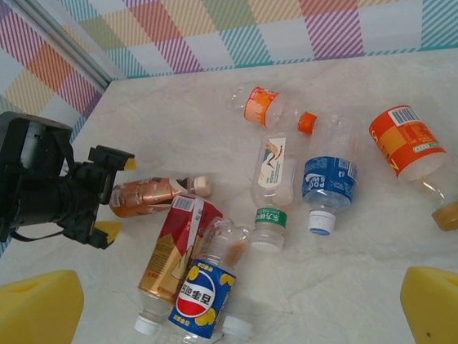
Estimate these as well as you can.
Which horizontal side of the robot's hand does the Pepsi bottle at pixel 188,328 occupy in the photo?
left
Need to move the gripper away from the blue-labelled bottle at pixel 331,169 — which way sideways should it go?
left
Is it true that advancing the gripper 40 centimeters would make its fingertips undershoot the Pepsi bottle at pixel 188,328?
no
Which way does the Pepsi bottle at pixel 188,328 have to go in the picture to reach the blue-labelled bottle at pixel 331,169? Up or down?
up
would the gripper's fingertips end up beyond the blue-labelled bottle at pixel 331,169 after going 35 centimeters forward?
yes
